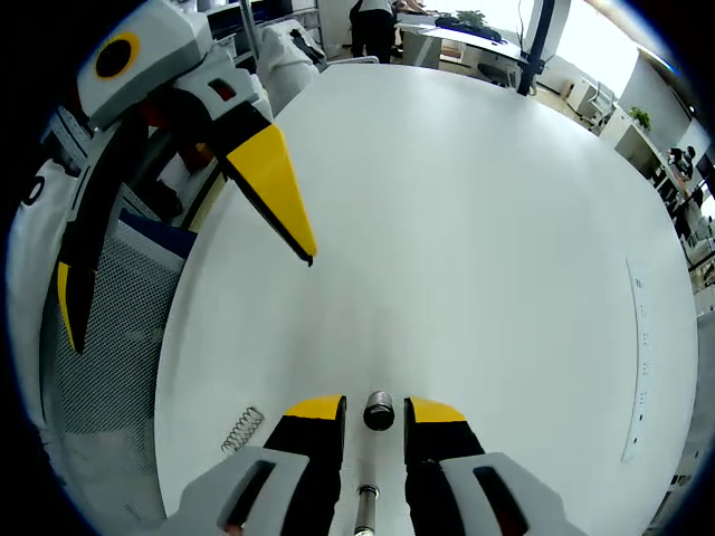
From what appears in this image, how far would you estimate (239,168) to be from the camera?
6.1 cm

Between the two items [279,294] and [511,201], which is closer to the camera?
[279,294]

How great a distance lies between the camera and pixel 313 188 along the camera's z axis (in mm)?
220

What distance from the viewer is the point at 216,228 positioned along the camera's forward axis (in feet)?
0.69

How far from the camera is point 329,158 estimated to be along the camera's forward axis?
235 millimetres

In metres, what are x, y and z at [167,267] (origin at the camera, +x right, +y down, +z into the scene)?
(-0.220, -0.021, 0.190)

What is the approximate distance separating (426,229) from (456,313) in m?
0.08

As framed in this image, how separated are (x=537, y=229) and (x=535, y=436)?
7.96 inches

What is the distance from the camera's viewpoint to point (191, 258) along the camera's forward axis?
19.8 cm

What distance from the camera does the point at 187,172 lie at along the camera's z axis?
107.8cm

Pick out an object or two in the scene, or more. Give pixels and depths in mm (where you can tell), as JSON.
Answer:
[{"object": "metal pin", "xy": [366, 498]}, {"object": "small spring", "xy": [242, 429], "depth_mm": 144}]

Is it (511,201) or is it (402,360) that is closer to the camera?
(402,360)

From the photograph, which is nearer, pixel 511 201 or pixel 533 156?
pixel 511 201

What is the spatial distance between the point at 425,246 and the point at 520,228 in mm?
109

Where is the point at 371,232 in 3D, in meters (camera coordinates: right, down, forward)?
(0.003, -0.046, 0.199)

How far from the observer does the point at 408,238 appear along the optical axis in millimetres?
197

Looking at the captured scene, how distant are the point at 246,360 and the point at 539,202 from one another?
33.8 centimetres

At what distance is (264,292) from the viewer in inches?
7.23
